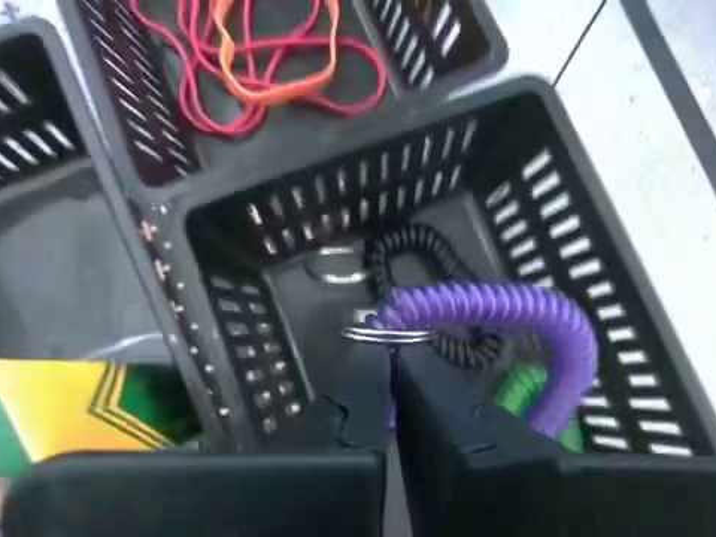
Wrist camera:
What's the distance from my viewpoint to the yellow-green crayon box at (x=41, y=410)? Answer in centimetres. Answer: 8.2 centimetres
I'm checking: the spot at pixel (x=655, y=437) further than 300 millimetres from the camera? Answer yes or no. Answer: no
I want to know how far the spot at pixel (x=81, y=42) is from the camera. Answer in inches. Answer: 5.2 inches
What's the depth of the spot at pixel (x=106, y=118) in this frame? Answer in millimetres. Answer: 128 millimetres
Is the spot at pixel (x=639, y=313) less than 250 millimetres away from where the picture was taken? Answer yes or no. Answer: yes
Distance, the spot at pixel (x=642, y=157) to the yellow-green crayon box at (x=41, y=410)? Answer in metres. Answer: 1.431 metres
